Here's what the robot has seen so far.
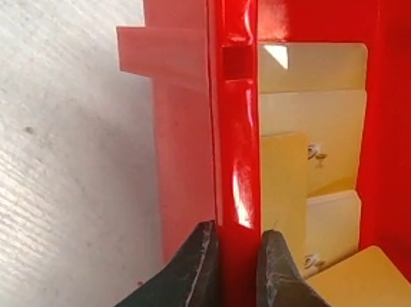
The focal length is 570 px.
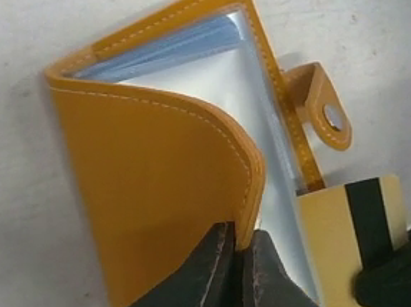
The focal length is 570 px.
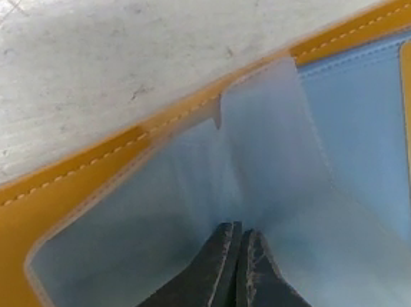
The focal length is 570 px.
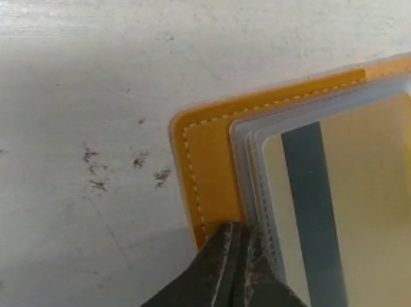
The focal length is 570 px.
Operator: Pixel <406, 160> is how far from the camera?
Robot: 0.160 m
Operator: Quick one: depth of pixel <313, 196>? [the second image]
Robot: 0.199 m
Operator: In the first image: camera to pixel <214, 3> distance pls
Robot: 0.123 m
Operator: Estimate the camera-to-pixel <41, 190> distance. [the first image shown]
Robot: 0.231 m
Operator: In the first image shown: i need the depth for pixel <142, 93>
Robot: 0.257 m
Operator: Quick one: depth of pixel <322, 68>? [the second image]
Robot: 0.220 m
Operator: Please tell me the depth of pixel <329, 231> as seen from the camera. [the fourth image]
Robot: 0.154 m
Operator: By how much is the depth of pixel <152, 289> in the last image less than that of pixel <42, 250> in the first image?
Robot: 0.078 m
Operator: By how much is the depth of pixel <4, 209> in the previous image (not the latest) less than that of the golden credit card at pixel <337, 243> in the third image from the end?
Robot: 0.065 m
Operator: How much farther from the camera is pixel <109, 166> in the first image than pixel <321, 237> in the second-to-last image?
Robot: 0.088 m
